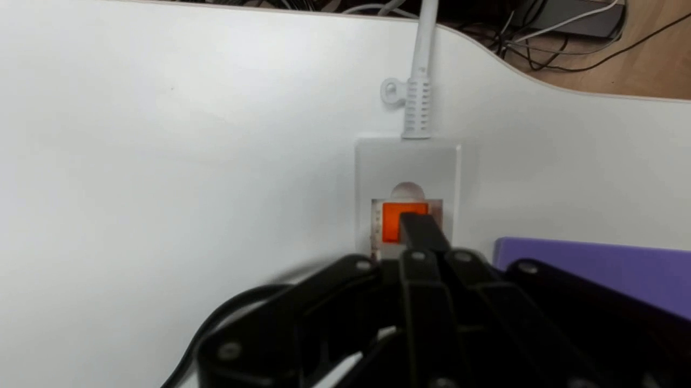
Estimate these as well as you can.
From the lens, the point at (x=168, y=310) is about 24.5 cm away.
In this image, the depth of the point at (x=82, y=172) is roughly 22.9 cm.
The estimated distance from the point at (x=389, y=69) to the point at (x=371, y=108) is 2.2 cm.
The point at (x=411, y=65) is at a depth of 20.9 cm.
